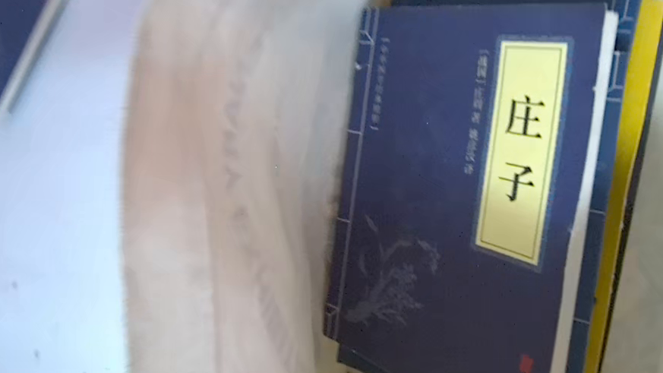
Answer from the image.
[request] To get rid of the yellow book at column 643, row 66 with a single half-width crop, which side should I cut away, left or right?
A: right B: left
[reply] A
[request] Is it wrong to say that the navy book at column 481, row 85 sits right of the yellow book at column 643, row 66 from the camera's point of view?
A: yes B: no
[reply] A
